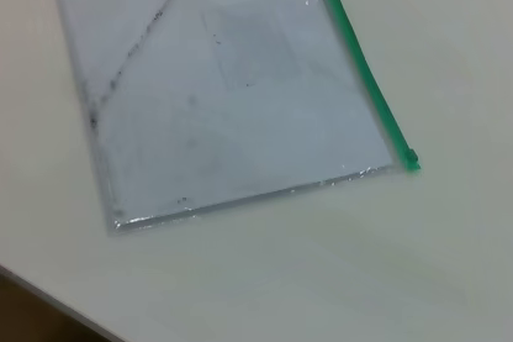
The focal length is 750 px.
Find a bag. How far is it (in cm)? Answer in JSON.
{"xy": [220, 69], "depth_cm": 62.1}
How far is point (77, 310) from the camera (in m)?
0.499
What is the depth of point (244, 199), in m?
0.555
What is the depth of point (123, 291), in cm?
50.9
